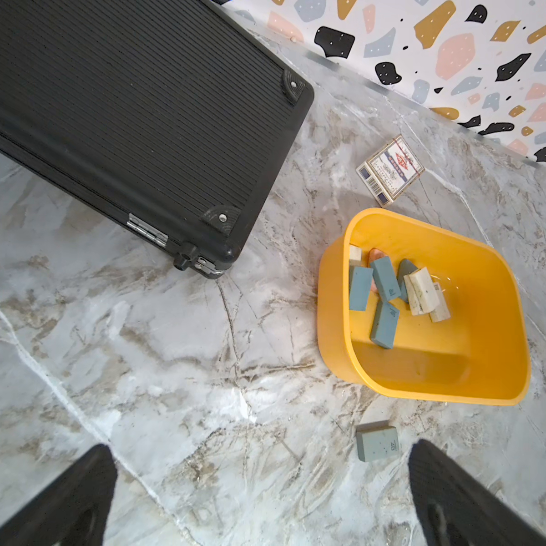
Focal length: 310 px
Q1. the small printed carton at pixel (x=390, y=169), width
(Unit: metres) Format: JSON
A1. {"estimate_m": 0.056}

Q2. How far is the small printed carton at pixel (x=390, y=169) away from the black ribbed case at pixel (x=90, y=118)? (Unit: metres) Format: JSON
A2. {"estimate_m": 0.329}

